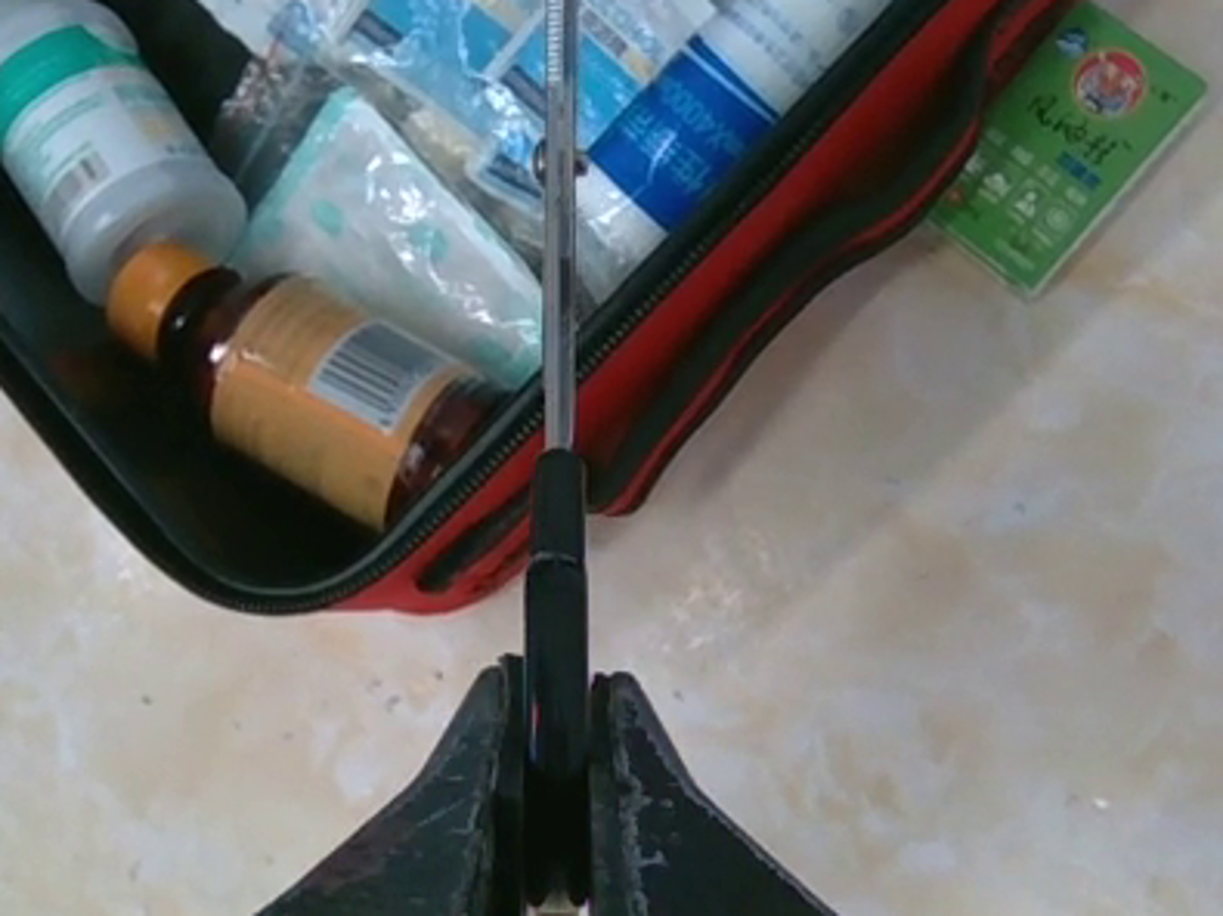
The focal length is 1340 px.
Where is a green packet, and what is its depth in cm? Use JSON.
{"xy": [1066, 134], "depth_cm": 29.1}
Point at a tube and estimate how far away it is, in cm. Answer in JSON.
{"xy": [747, 57], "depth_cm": 27.2}
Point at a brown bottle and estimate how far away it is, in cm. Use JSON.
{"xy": [298, 382], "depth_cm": 29.2}
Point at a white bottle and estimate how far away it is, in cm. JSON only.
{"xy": [66, 103], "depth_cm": 31.6}
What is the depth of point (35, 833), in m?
0.368
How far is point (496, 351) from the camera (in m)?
0.311
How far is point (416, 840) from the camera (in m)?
0.095
